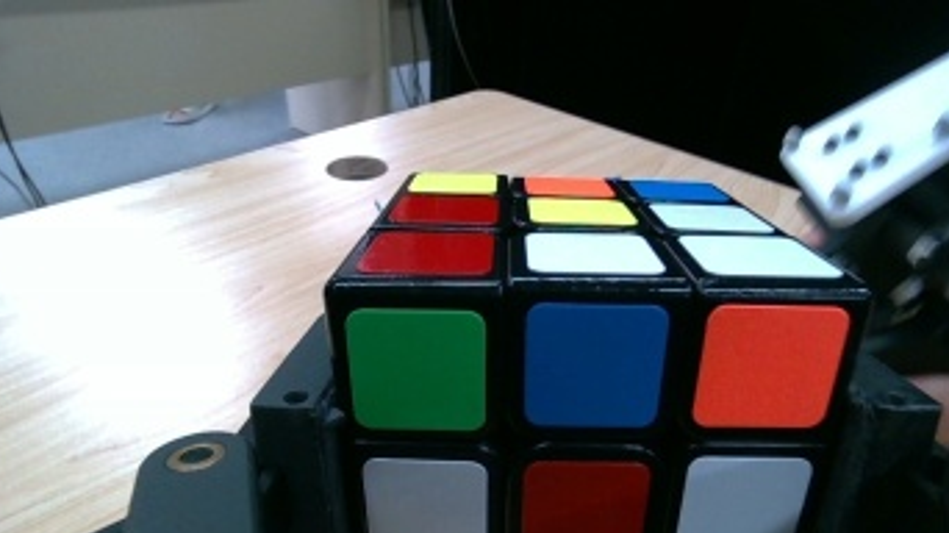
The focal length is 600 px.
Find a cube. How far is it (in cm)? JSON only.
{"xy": [578, 417], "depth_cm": 7.3}
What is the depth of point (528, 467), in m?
0.075
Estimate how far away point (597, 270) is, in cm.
7.0
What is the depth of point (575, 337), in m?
0.069
